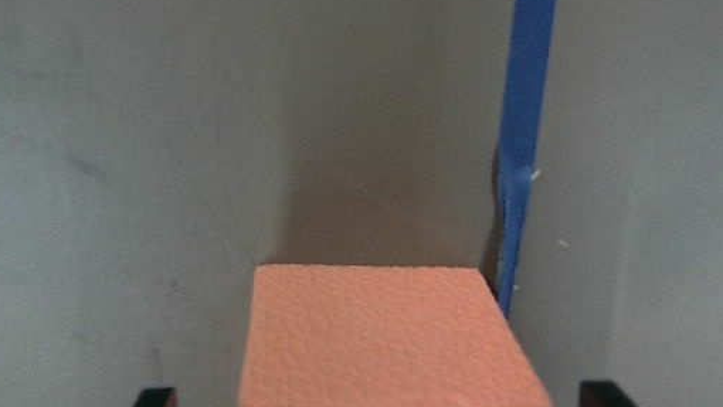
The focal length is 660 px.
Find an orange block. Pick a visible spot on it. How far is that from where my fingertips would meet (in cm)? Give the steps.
Where the fingertips would meet: at (373, 399), depth ≈ 16.0 cm
Orange block: at (389, 386), depth ≈ 12.8 cm
Ahead = object depth - fingertip depth = 12.8 - 16.0 = -3.2 cm
Right of the fingertips ≈ 0.1 cm
Down from the fingertips ≈ -1.4 cm
Distance = √(ahead² + right² + down²) = √((-3.2)² + 0.1² + (-1.4)²) = 3.5 cm
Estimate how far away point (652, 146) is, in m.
0.17
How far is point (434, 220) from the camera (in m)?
0.17
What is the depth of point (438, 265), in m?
0.18
